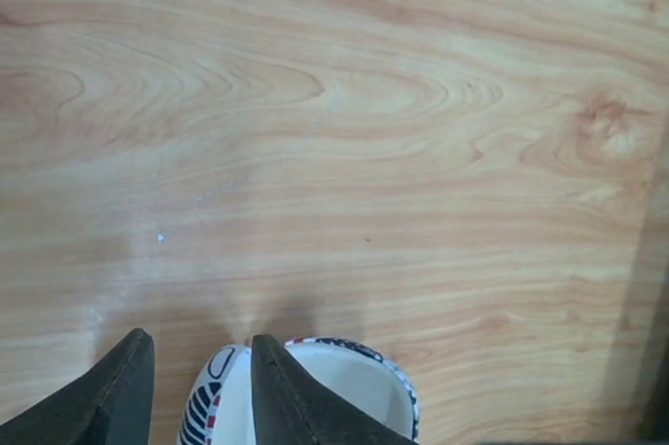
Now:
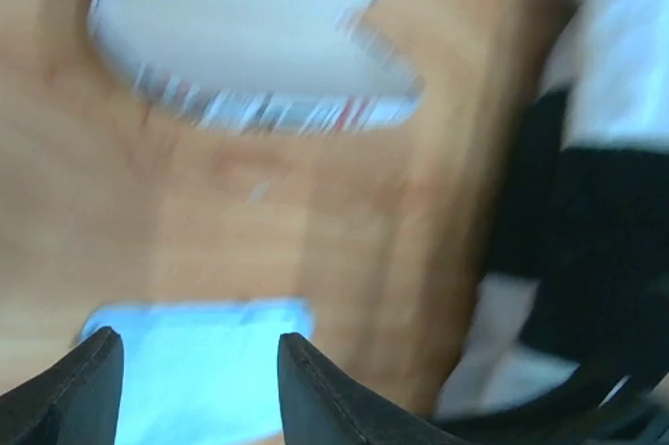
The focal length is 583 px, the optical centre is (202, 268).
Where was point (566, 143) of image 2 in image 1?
out of view
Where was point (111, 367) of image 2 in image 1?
on the gripper
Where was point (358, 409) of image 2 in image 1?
on the gripper
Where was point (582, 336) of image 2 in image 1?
out of view
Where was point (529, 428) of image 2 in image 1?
out of view
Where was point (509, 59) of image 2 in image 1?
out of view
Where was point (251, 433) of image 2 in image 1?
out of view
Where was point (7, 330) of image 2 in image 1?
out of view
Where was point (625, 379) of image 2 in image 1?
out of view
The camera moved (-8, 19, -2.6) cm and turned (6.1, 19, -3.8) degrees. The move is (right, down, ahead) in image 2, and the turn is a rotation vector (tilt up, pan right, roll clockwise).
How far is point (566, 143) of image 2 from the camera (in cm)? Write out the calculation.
Match in image 1: out of view, so can't triangulate
Depth ≈ 38.6 cm
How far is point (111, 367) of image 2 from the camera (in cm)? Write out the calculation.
Match in image 1: it moves with the camera, so can't triangulate
Depth ≈ 12.9 cm
